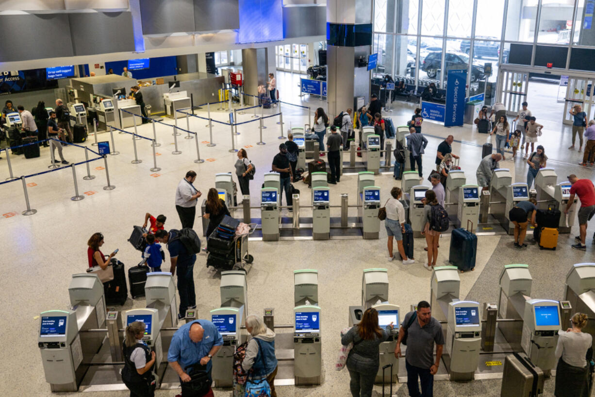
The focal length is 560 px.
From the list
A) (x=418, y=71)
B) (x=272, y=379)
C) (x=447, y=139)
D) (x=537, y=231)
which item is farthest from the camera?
(x=418, y=71)

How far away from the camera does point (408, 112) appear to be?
22938 mm

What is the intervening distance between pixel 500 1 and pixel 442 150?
10.9 metres

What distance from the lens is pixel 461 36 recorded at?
22656mm

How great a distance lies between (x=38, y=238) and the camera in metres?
11.4

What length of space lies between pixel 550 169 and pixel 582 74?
9358 mm

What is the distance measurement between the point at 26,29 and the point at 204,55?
17201 millimetres

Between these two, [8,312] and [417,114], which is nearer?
[8,312]

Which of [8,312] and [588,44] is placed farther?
[588,44]

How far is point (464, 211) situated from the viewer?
10961mm

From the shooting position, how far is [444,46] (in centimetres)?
2352

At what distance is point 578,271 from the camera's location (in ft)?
24.7

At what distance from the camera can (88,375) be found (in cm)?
712

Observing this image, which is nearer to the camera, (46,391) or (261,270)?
(46,391)

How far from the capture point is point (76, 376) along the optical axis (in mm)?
6863

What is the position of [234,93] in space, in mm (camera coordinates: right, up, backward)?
(-2819, 4701, -24906)

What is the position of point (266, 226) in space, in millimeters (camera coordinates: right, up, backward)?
(-615, -553, -10906)

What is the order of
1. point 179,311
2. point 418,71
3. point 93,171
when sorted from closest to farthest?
point 179,311 < point 93,171 < point 418,71

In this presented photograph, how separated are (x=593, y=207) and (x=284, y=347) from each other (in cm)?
665

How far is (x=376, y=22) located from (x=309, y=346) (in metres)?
22.2

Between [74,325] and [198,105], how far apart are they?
17966 mm

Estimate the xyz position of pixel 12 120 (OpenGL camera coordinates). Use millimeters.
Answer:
(-8850, 2414, -17266)

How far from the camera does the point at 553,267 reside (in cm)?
993
